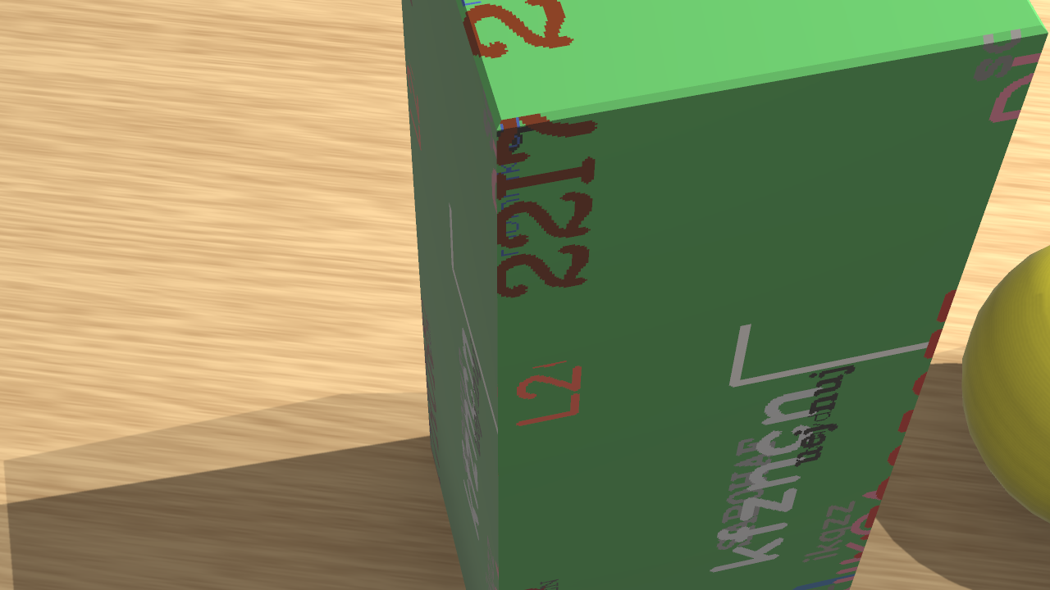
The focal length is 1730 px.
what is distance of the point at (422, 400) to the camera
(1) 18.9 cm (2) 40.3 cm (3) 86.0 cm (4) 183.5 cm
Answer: 2
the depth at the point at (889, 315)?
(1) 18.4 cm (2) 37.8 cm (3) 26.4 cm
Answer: 3
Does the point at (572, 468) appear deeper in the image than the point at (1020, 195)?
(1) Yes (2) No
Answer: 2
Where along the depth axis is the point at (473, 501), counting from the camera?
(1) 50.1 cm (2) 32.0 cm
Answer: 2
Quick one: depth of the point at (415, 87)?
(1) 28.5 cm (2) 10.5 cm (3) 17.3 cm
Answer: 1
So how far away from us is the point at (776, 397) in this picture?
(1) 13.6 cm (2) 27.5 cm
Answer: 2
